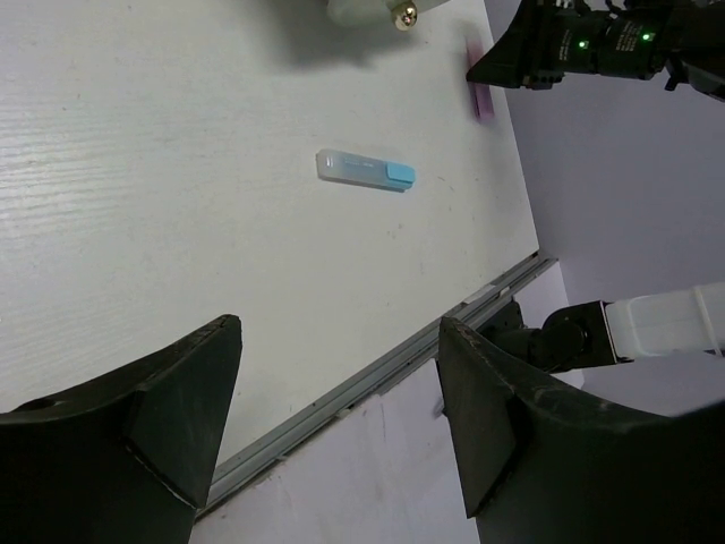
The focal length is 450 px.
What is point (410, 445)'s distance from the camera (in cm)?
41.8

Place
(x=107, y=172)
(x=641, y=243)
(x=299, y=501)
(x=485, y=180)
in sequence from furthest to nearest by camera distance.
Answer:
(x=641, y=243)
(x=485, y=180)
(x=299, y=501)
(x=107, y=172)

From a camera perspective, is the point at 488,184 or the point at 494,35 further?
the point at 494,35

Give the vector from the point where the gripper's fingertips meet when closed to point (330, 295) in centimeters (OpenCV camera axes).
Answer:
(-1.4, -0.1, 22.1)

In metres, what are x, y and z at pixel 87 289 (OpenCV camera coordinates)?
(-0.146, 0.007, 0.242)

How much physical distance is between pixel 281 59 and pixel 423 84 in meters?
0.20

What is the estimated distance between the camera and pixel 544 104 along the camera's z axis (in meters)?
0.67

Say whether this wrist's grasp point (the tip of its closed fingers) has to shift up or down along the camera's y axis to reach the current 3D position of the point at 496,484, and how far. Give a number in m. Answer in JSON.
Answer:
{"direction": "down", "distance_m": 0.024}

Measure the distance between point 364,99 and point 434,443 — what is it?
345mm

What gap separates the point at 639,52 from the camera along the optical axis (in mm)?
423

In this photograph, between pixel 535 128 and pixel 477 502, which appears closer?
pixel 477 502

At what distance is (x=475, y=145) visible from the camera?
574mm

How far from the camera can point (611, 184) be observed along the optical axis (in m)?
0.65

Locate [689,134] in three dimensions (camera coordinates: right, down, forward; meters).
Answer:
(0.439, -0.186, 0.576)

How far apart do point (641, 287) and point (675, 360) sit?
121 mm

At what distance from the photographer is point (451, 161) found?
52.7 cm

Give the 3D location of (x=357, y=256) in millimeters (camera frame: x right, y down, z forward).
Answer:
(3, -17, 397)

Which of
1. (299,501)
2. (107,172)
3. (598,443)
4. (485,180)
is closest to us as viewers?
(598,443)

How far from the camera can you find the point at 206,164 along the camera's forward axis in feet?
0.98

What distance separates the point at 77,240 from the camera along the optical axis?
241mm

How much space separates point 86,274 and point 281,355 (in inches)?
5.54

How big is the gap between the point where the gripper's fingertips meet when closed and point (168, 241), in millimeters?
173

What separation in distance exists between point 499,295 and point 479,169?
0.17m

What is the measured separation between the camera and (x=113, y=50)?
10.37 inches

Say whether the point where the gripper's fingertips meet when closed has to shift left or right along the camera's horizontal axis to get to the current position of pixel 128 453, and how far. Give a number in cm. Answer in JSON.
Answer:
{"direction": "left", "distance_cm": 3.5}

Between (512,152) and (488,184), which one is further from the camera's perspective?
(512,152)

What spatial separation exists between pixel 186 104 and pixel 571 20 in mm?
407
